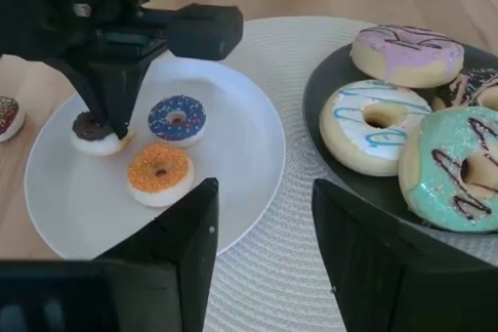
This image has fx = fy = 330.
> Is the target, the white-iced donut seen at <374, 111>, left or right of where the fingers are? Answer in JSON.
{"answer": "right"}
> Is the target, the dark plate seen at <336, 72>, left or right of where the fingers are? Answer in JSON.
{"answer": "right"}
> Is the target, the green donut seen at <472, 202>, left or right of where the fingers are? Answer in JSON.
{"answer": "right"}
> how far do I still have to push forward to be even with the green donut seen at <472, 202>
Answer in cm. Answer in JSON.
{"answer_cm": 7.5}
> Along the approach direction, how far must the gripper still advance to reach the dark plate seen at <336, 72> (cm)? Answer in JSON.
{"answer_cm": 19.3}
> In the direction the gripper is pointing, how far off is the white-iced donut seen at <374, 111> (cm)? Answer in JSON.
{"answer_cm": 14.9}
